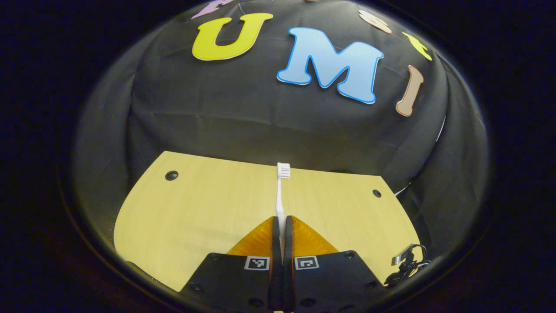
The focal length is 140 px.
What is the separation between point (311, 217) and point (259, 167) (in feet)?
0.969

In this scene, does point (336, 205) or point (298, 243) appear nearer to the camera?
point (298, 243)

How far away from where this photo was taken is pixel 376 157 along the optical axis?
1.828 ft

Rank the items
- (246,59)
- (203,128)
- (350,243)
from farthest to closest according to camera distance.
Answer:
1. (203,128)
2. (246,59)
3. (350,243)

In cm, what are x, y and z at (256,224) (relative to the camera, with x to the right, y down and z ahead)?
(-6.2, 20.7, 33.8)

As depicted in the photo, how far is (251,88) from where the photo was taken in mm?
420

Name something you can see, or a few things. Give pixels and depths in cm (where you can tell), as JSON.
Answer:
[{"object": "wooden desktop", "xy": [195, 208], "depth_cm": 32.9}, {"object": "white toothbrush", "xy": [280, 208]}]

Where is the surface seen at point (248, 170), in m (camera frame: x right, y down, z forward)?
(-0.115, 0.055, 0.523)

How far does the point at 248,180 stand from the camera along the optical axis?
478 mm

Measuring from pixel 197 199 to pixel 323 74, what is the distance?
624mm

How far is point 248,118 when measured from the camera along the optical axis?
1.578 feet

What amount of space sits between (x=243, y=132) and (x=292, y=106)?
21.6cm

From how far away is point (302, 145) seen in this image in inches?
21.08

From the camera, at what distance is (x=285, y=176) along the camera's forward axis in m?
0.169

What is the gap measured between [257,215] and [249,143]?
12.29 inches

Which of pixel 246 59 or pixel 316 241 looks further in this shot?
pixel 246 59

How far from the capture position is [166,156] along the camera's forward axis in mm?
478

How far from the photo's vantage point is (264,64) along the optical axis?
14.47 inches
